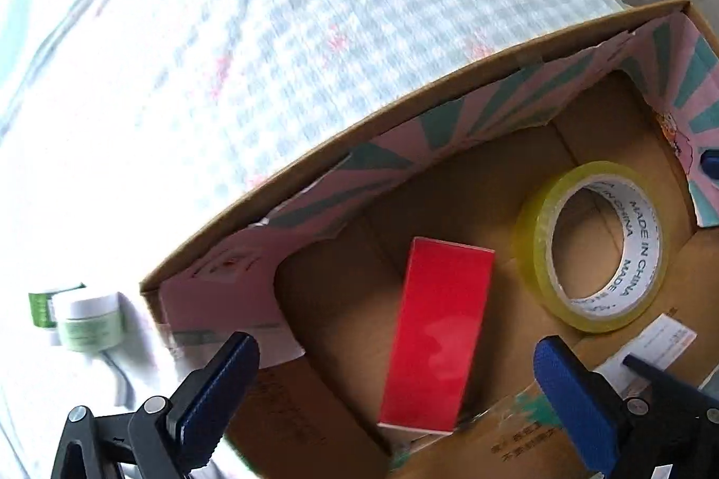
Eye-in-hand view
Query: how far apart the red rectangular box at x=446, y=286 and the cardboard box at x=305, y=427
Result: 10.6 cm.
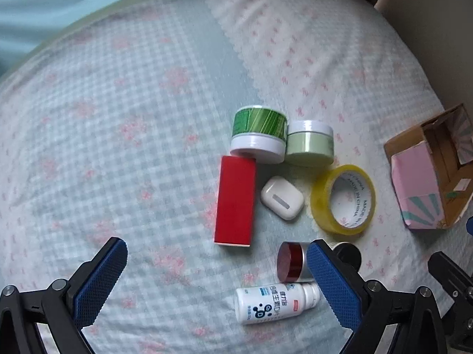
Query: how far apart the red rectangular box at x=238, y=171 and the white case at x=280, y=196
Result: 6.8 cm.
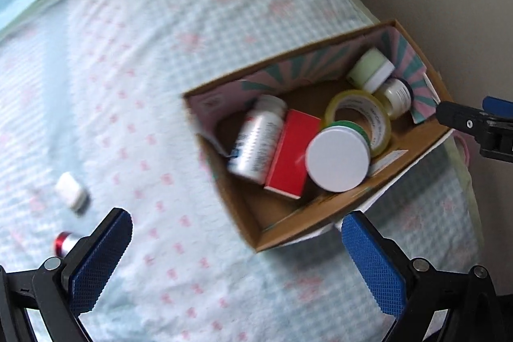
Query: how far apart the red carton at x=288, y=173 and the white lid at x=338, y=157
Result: 6.2 cm.
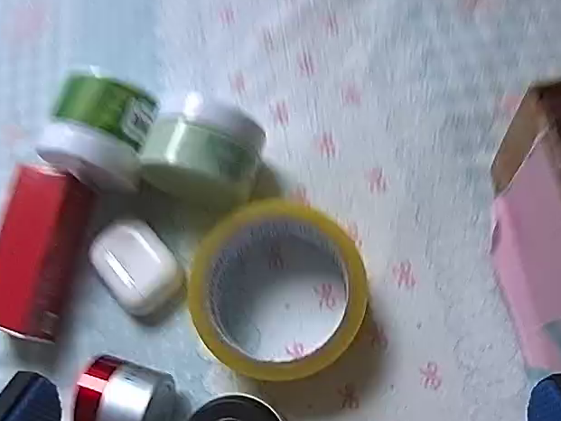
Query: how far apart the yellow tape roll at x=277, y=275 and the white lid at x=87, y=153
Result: 13.3 cm.
